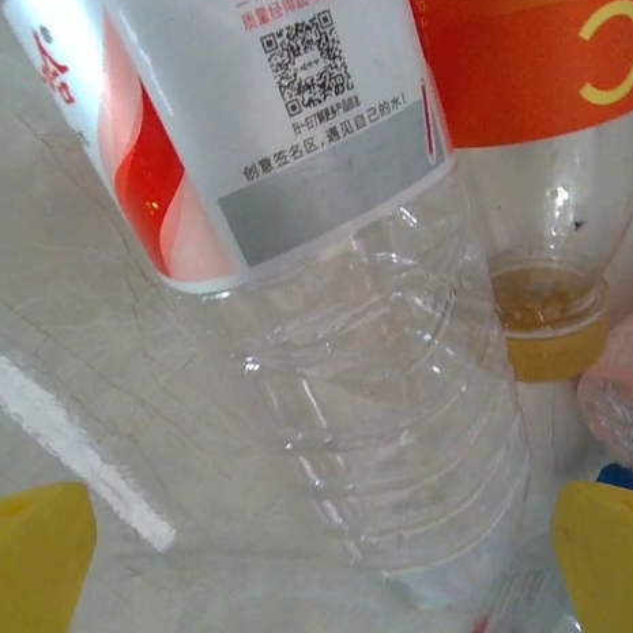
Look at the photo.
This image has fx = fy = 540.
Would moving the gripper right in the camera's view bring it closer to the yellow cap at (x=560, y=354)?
yes
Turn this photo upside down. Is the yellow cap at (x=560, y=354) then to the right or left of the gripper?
left
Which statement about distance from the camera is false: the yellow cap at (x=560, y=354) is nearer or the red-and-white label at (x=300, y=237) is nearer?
the yellow cap is nearer
